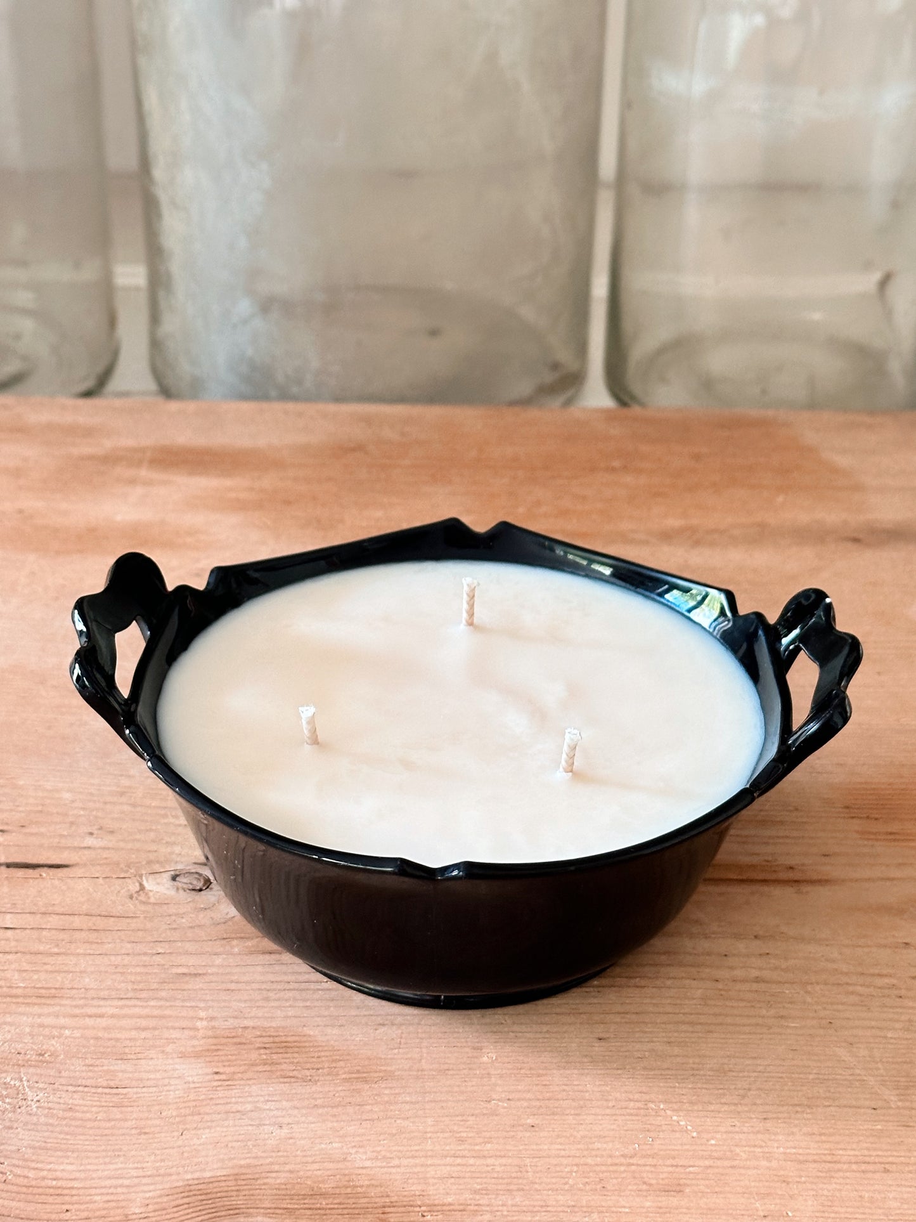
Prompt: which of the black glass dish @ [462, 898] and the candle @ [461, 713] does the camera see from farther away
Reply in plain English.
Response: I'd go with the candle.

Prompt: How big is the black glass dish @ [462, 898] along its longest side? Reply in plain English.
Response: My estimate is 183 mm.

Prompt: So how far away from us is the bowl foot base @ [461, 999] in this picture? Reply in plain English.
Response: I'd say 544 mm.

Prompt: How long does the candle @ [461, 713] measure from end to end? Reply in plain English.
Response: 161 mm.

